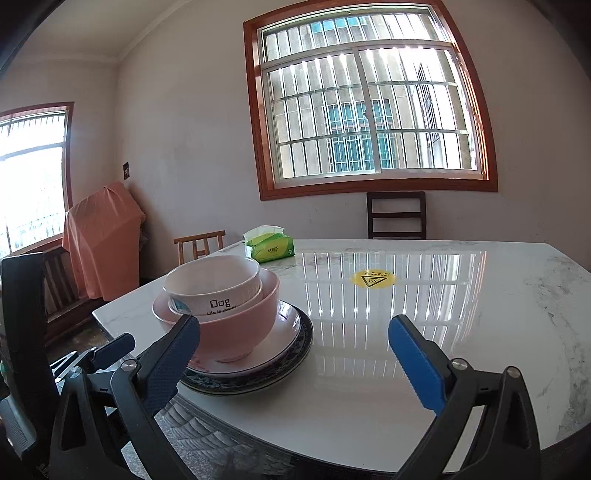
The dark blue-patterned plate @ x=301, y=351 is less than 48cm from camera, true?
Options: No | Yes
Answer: Yes
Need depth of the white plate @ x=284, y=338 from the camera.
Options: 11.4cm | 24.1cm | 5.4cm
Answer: 24.1cm
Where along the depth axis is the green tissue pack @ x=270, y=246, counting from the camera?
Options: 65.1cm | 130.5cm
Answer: 65.1cm
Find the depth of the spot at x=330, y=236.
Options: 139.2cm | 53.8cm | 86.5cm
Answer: 139.2cm
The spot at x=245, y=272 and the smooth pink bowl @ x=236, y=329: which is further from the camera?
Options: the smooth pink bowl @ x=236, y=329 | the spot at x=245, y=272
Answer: the spot at x=245, y=272
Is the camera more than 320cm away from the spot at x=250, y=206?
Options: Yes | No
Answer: No
